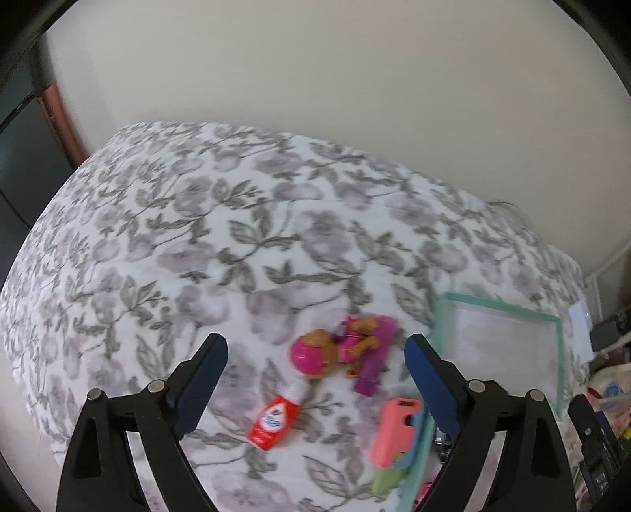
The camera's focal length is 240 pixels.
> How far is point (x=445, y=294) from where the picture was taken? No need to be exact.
222 millimeters
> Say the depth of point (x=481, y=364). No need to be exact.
209 millimeters
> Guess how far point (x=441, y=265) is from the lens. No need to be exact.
268 millimeters
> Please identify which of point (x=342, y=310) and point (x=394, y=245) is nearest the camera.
Point (x=342, y=310)
